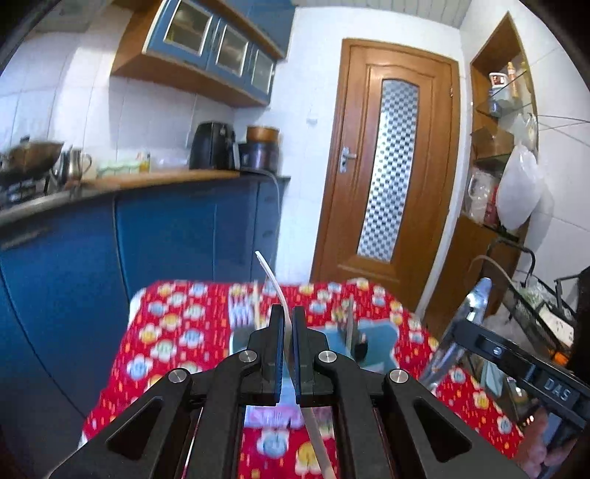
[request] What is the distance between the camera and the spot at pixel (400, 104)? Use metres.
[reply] 1.145 metres.
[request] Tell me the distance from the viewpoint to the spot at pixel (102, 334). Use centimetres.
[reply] 48.5 centimetres.
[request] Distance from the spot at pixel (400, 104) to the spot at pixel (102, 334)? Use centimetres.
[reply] 191.0 centimetres.
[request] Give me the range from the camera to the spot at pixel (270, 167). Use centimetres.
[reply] 141.1 centimetres.
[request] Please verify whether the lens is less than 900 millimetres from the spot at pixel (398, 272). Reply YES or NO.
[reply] NO.
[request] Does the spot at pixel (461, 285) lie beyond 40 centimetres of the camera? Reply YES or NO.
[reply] YES.
